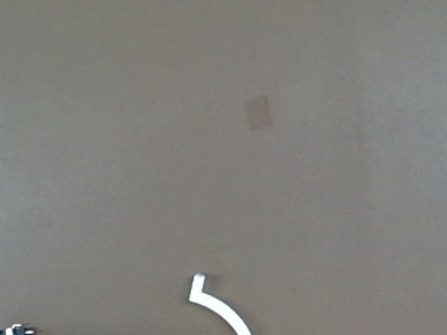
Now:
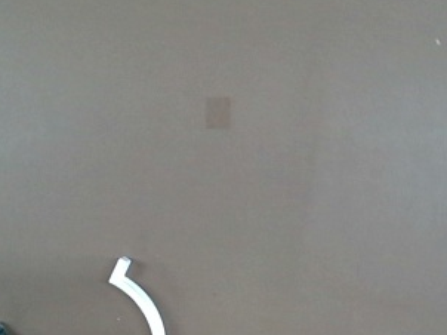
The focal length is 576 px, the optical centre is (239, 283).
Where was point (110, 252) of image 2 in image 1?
[184, 272]
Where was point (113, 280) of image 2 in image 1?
[193, 299]
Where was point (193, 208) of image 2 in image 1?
[254, 210]
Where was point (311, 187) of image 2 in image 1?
[366, 162]
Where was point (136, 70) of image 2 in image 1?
[171, 91]
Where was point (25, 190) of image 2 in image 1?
[90, 231]
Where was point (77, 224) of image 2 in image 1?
[146, 252]
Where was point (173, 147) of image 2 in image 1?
[222, 156]
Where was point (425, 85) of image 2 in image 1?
out of view
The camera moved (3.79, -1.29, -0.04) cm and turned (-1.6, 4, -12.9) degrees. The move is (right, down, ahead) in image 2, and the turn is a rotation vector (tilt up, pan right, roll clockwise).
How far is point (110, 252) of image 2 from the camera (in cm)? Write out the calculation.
Same point in image 1: (184, 272)
Lens distortion: small
Corrected for the turn = (184, 272) rotated by (1.6, -4, 12.9) degrees = (149, 239)
Disparity in x = 149 - 110 = 39 px
Pixels from centre = 149 - 239 = -90 px
Depth = (focal length · move right - pixels from centre · move ahead) / disparity = (576 · 3.79 - (-90) · (-0.04)) / 39 = (2183.04 - 3.6) / 39 = 2179.44 / 39 = 55.9 cm
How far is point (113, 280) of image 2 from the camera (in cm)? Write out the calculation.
Same point in image 1: (193, 299)
Lens distortion: small
Corrected for the turn = (193, 299) rotated by (1.6, -4, 12.9) degrees = (152, 268)
Disparity in x = 152 - 113 = 39 px
Pixels from centre = 152 - 239 = -87 px
Depth = (focal length · move right - pixels from centre · move ahead) / disparity = (576 · 3.79 - (-87) · (-0.04)) / 39 = (2183.04 - 3.48) / 39 = 2179.56 / 39 = 55.9 cm
